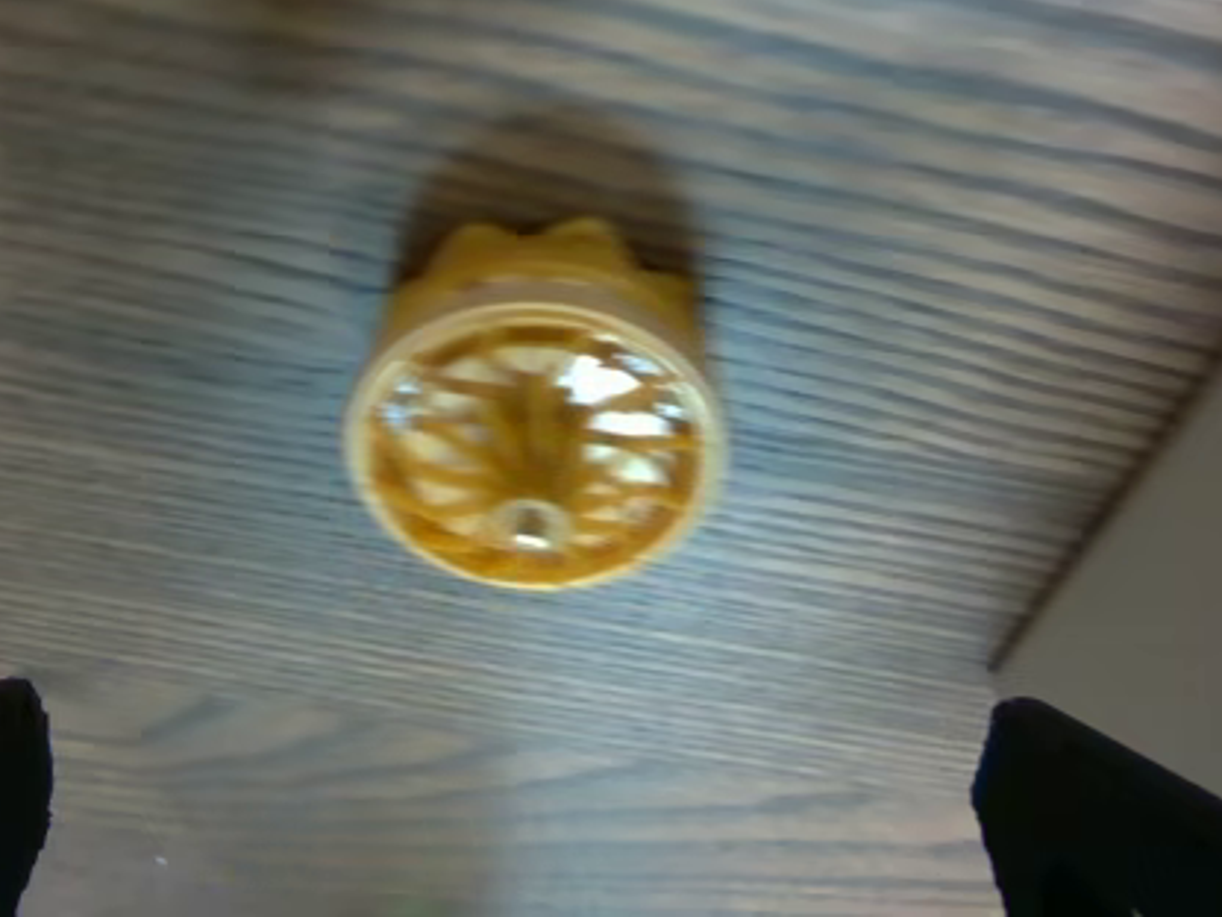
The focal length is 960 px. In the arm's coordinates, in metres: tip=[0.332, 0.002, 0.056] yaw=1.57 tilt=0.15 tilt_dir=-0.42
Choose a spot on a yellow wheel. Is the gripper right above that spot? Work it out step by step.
Yellow wheel: pixel (533, 415)
Where the gripper would land: (528, 532)
Offset right in the image ~ 0.000 m
Offset up in the image ~ 0.010 m
Image right, in the arm's axes = (cos(yaw), sin(yaw)) = (cos(1.57), sin(1.57)) = (0.001, 1.000)
Image up, in the arm's axes = (-sin(yaw), cos(yaw)) = (-1.000, 0.001)
Move = offset right * image right + offset up * image up = 0.000 * (0.001, 1.000) + 0.010 * (-1.000, 0.001) = (-0.010, 0.000) m
New position = tip + move = (0.332, 0.002) + (-0.010, 0.000) = (0.322, 0.002) m
Length of the move = sqrt((-0.010)**2 + 0.000**2) = 0.010 m
Lined up (within 0.02 m)? 0.010 < 0.02, so yes
